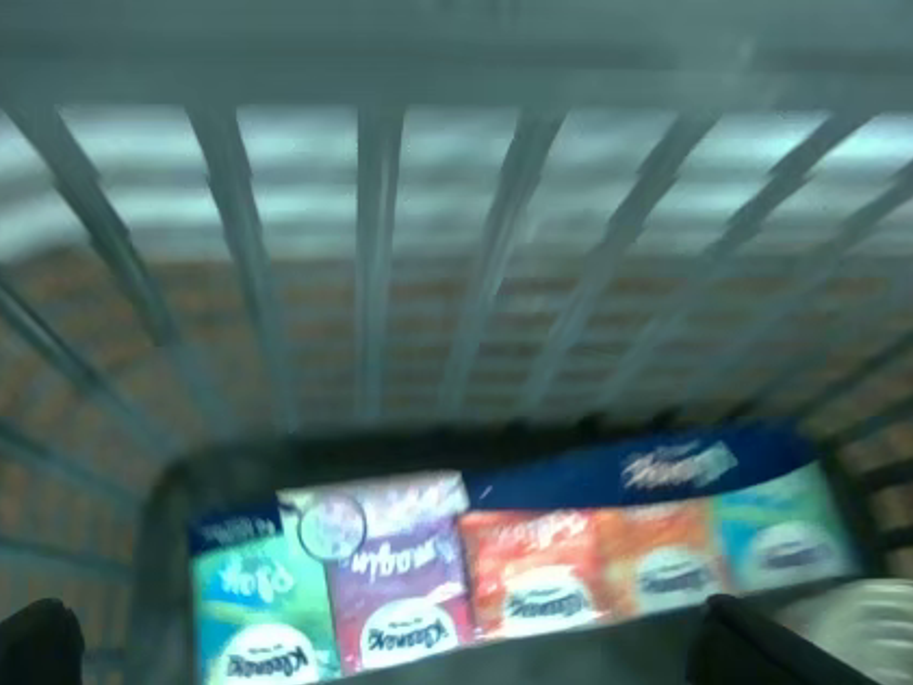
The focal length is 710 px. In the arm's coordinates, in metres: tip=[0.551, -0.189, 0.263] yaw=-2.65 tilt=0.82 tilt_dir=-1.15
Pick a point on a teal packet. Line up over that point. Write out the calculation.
Teal packet: at (267, 649)
Going straight down, the gripper lands at: (370, 650)
Gap right in the image ≈ -0.038 m
Gap up in the image ≈ 0.000 m
Image right, in the arm's axes = (cos(yaw), sin(yaw)) = (cos(-2.65), sin(-2.65)) = (-0.882, -0.472)
Image up, in the arm's axes = (-sin(yaw), cos(yaw)) = (0.472, -0.882)
Move = gap right × image right + gap up × image up = -0.038 × (-0.882, -0.472) + 0.000 × (0.472, -0.882) = (0.034, 0.018) m
Goal = tip + move = (0.551, -0.189) + (0.034, 0.018) = (0.585, -0.171) m
Length of the move = √(0.034² + 0.018²) = 0.038 m
Lined up before the move (within 0.02 m)? 0.038 ≥ 0.02, so no
